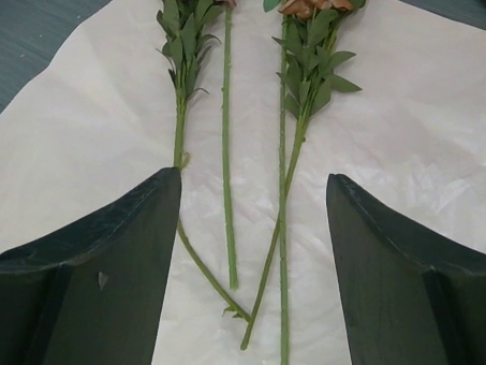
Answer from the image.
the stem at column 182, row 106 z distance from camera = 389 mm
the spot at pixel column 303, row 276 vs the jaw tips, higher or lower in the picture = lower
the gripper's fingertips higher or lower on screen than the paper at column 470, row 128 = lower
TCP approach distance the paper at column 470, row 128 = 151 mm
